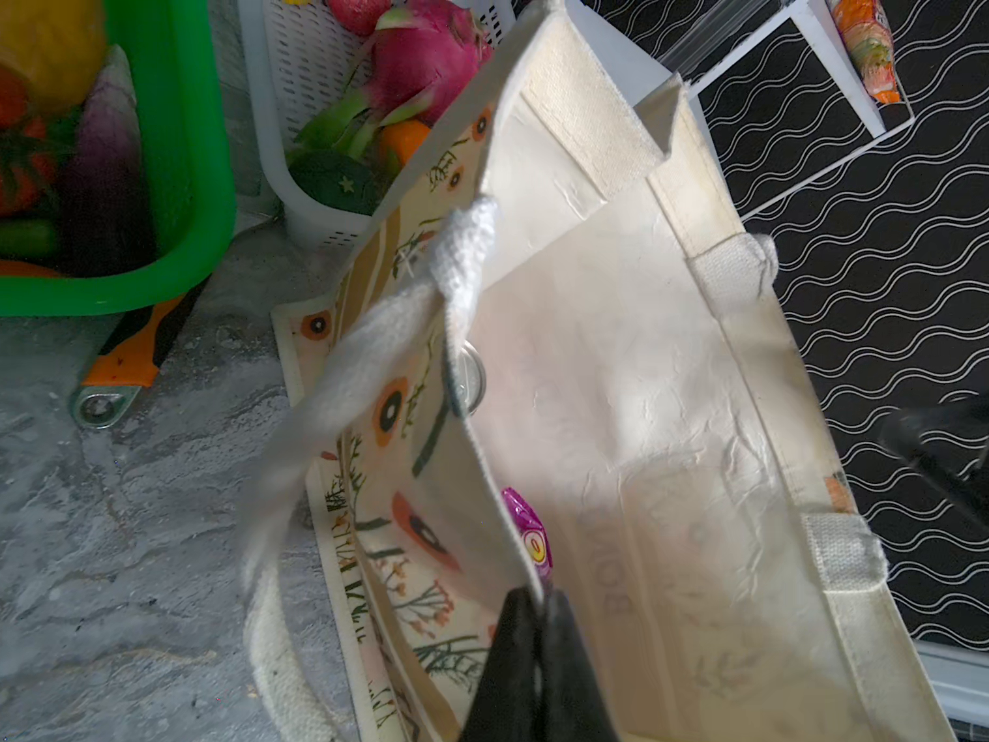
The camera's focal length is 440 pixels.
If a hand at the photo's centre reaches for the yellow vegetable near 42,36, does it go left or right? Left
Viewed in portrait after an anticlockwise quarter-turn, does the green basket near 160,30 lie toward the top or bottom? Bottom
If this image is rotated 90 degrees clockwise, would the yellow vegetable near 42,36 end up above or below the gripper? Above
